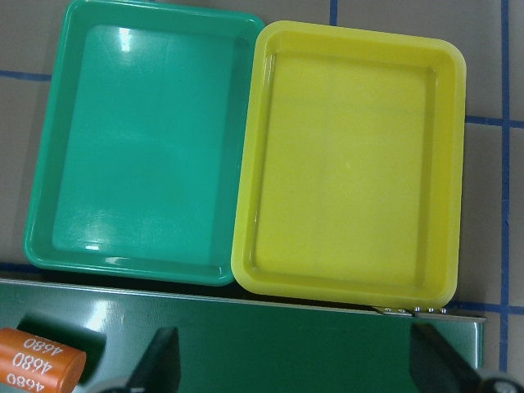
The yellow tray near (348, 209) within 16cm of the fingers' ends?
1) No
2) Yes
1
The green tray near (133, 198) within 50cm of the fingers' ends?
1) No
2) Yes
2
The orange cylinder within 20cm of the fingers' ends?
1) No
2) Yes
1
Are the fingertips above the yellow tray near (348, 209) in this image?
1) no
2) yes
1
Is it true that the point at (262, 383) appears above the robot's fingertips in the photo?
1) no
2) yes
1
